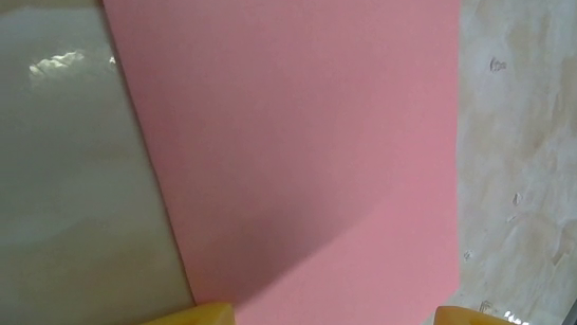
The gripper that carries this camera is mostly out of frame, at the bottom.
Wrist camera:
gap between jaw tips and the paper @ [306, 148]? ~4.2 centimeters
